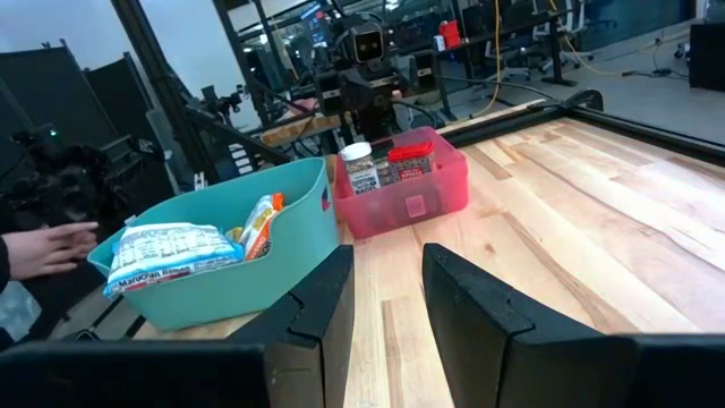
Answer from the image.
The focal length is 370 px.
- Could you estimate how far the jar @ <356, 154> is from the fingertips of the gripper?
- Around 436 millimeters.
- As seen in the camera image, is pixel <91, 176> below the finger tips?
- No.
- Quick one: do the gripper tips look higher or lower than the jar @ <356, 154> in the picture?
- Lower.
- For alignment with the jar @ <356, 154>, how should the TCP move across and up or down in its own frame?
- Left: 18 millimeters / down: 68 millimeters.
